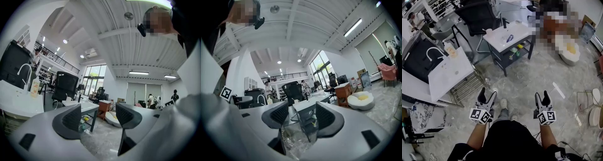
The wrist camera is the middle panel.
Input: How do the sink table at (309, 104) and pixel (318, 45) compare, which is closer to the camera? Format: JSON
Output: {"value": "sink table at (309, 104)"}
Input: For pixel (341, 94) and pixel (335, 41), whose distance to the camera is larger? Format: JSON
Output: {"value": "pixel (335, 41)"}
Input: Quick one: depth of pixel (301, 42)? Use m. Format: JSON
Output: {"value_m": 1.56}
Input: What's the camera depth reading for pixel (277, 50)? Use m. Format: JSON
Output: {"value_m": 5.07}
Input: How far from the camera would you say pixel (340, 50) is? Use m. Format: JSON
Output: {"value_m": 2.73}
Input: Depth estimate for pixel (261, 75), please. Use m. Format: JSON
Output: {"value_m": 5.81}
